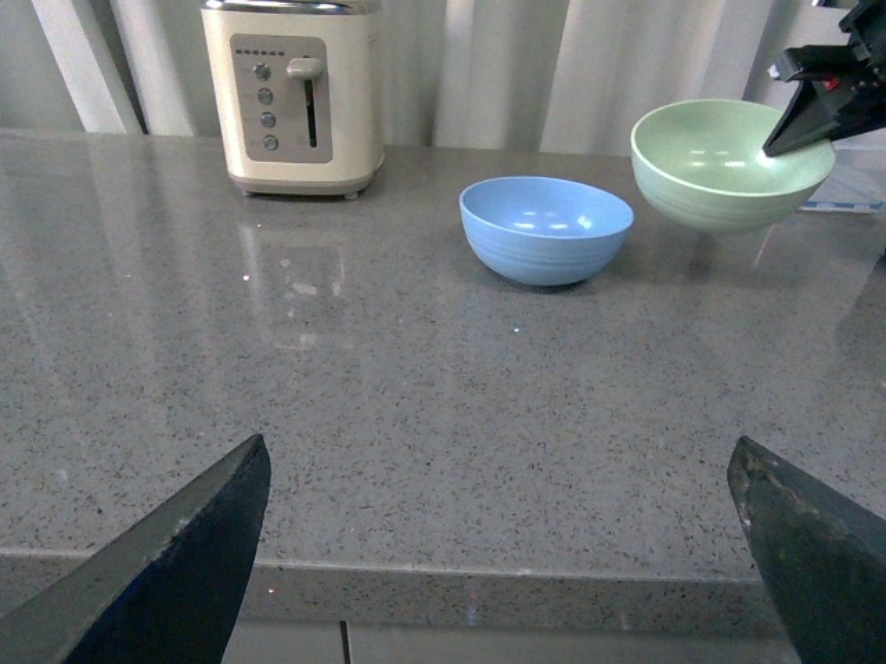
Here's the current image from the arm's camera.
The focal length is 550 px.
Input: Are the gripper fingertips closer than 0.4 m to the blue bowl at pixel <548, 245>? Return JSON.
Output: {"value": true}
